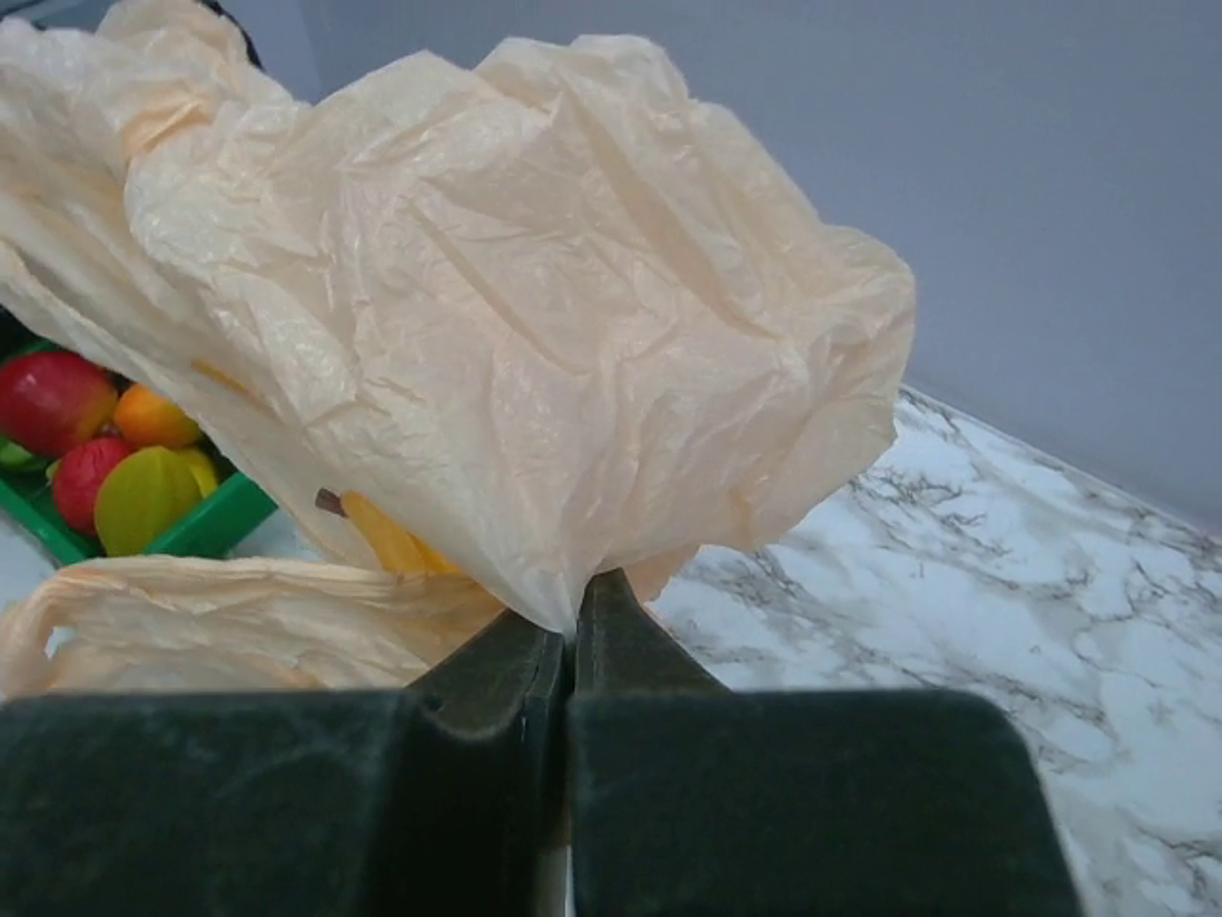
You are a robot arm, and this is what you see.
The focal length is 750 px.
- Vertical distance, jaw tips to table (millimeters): 340
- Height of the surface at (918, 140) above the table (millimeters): 197
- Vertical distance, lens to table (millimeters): 471
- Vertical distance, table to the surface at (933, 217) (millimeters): 147
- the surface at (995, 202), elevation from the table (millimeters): 174
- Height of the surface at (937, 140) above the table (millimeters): 201
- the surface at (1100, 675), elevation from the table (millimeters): 0
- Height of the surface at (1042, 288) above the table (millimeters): 127
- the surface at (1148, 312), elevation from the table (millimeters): 141
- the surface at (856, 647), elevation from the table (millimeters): 0
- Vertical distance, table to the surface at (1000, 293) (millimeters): 110
